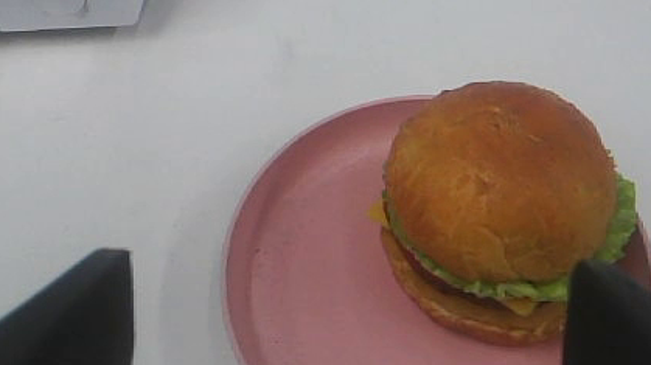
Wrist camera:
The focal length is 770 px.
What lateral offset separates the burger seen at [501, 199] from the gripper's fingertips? The TCP must translate sideways to align with the burger seen at [501, 199], by 2.3 in to the right.
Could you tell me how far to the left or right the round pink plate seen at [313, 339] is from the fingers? The horizontal offset in the image from the tool tip to the round pink plate seen at [313, 339] is 0.7 in to the left.
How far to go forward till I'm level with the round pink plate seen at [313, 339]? Along the tool axis, the round pink plate seen at [313, 339] sits beyond the tool tip by 7.7 in.
